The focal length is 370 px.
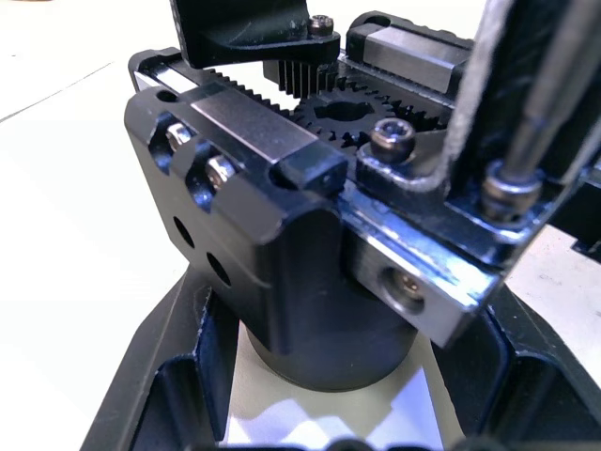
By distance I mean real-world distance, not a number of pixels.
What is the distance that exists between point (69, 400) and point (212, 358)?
0.048m

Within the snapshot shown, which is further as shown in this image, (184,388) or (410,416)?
(410,416)

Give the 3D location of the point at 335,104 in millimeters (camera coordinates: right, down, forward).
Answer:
(6, -21, 64)

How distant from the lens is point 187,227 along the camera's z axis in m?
0.063

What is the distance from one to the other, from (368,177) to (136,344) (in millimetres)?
46

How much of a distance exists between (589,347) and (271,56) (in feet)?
0.347

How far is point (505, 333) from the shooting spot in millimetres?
61

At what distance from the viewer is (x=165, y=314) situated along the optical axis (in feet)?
0.216

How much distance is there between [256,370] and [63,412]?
45 mm

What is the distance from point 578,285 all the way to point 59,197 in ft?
0.594

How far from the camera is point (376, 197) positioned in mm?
54

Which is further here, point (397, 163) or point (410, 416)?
point (410, 416)

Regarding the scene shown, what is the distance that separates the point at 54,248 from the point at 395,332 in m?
0.113

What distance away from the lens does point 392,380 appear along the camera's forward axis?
0.303 feet

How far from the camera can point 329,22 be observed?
0.070 metres

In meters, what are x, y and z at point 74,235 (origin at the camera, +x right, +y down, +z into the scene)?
(-0.077, 0.003, 0.127)

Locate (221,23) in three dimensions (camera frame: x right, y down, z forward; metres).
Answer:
(-0.013, -0.034, 0.062)

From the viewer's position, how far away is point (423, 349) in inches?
3.84

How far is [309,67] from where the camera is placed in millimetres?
71

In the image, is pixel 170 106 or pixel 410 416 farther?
pixel 410 416

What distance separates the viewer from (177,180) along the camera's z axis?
5.7 centimetres
